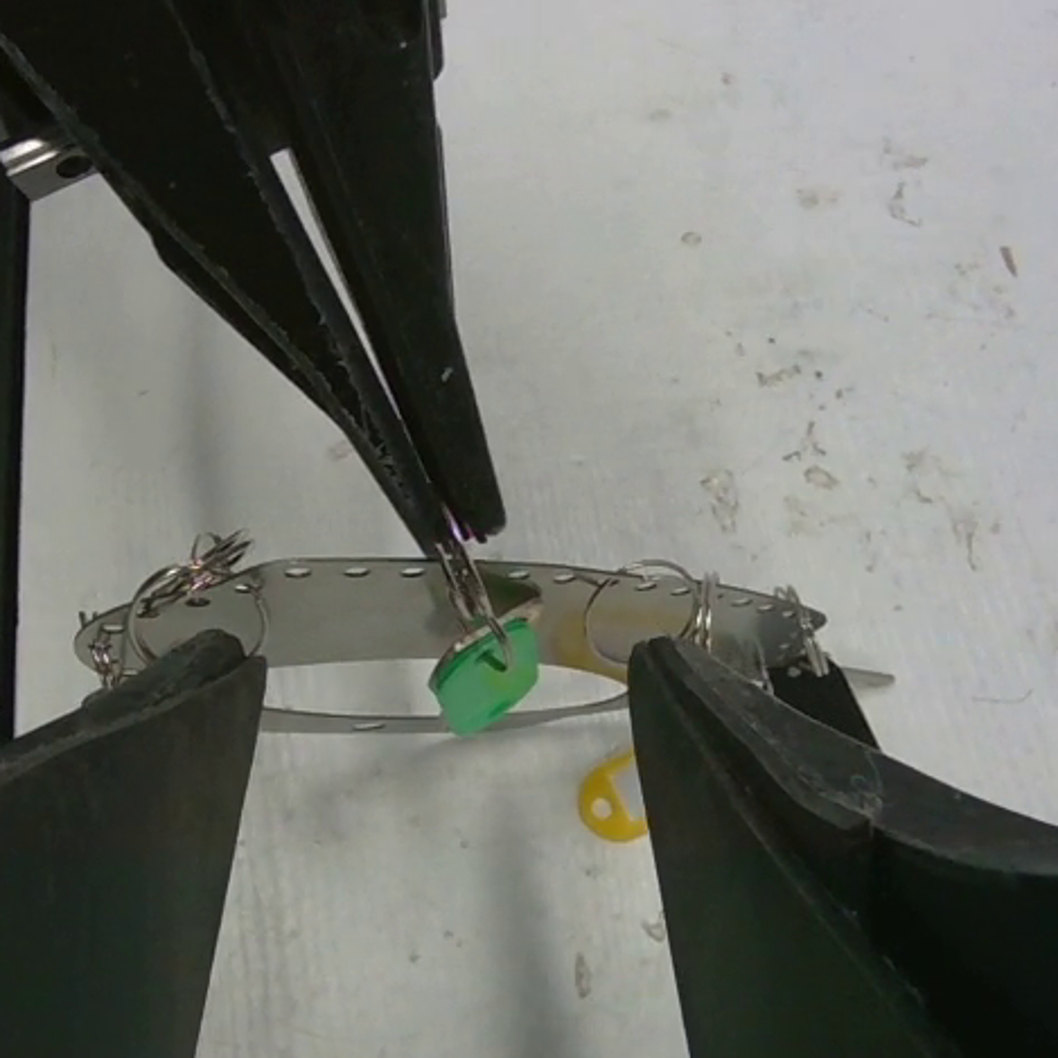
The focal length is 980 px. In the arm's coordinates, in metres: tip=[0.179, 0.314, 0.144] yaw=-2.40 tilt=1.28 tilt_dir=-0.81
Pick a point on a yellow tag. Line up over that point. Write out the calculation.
Yellow tag: at (610, 788)
Going straight down, the gripper lands at: (450, 703)
Error right in the image ≈ 0.040 m
Error up in the image ≈ 0.002 m
Image right, in the arm's axes = (cos(yaw), sin(yaw)) = (cos(-2.40), sin(-2.40)) = (-0.737, -0.675)
Image up, in the arm's axes = (-sin(yaw), cos(yaw)) = (0.675, -0.737)
Move = error right × image right + error up × image up = 0.040 × (-0.737, -0.675) + 0.002 × (0.675, -0.737) = (-0.028, -0.028) m
New position = tip + move = (0.179, 0.314) + (-0.028, -0.028) = (0.151, 0.286) m
Distance to move = √((-0.028)² + (-0.028)²) = 0.040 m
Lined up before the move (within 0.02 m)? 0.040 ≥ 0.02, so no
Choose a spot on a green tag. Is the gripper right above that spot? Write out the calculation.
Green tag: at (477, 686)
Going straight down, the gripper lands at: (450, 703)
Error right in the image ≈ 0.006 m
Error up in the image ≈ 0.003 m
Image right, in the arm's axes = (cos(yaw), sin(yaw)) = (cos(-2.40), sin(-2.40)) = (-0.737, -0.675)
Image up, in the arm's axes = (-sin(yaw), cos(yaw)) = (0.675, -0.737)
Move = error right × image right + error up × image up = 0.006 × (-0.737, -0.675) + 0.003 × (0.675, -0.737) = (-0.002, -0.006) m
New position = tip + move = (0.179, 0.314) + (-0.002, -0.006) = (0.177, 0.308) m
Distance to move = √((-0.002)² + (-0.006)²) = 0.006 m
Lined up (within 0.02 m)? 0.006 < 0.02, so yes
